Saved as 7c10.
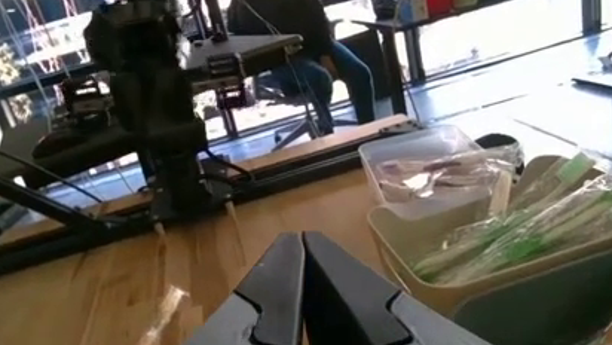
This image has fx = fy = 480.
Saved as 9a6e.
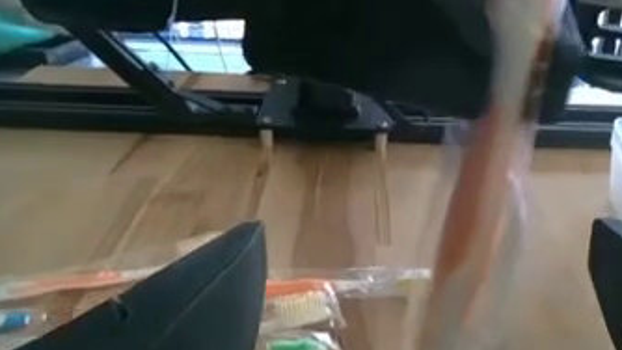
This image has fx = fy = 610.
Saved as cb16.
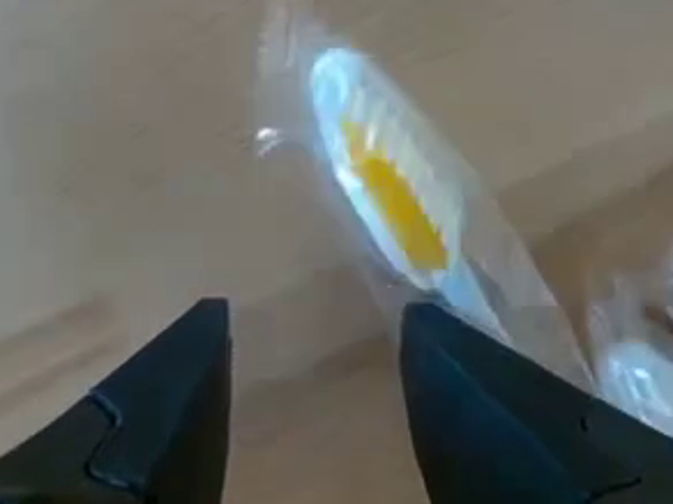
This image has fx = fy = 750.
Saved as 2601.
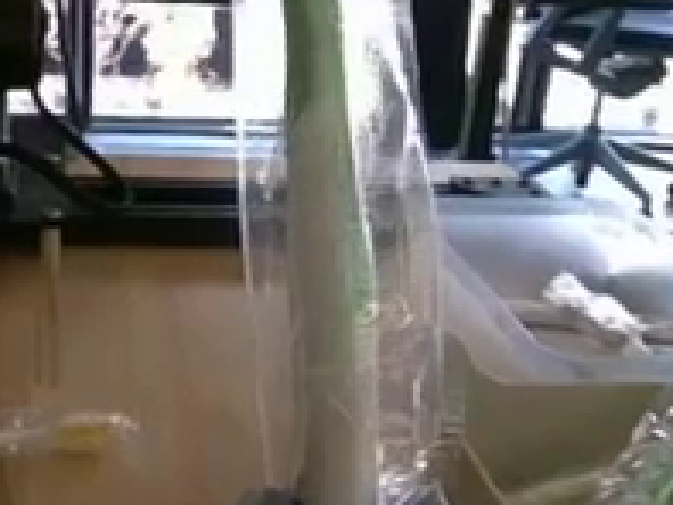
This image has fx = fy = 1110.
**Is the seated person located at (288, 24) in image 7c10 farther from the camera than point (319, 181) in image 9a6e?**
yes

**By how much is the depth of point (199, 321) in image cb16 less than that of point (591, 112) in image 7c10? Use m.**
2.70 m

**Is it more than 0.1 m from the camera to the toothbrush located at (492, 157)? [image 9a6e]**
no

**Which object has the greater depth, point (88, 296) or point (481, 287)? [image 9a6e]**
point (88, 296)

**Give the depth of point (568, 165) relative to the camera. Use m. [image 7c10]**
0.43 m

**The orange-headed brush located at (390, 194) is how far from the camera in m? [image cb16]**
0.11 m

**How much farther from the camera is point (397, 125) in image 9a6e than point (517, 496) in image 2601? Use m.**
0.18 m

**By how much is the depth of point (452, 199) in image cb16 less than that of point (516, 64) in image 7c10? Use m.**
3.75 m

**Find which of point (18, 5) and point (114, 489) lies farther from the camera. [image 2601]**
point (18, 5)

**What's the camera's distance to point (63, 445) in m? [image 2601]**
0.45 m

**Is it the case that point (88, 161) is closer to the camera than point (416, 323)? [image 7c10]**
no

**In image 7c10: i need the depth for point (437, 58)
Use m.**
3.72 m

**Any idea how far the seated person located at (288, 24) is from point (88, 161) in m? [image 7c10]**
1.94 m

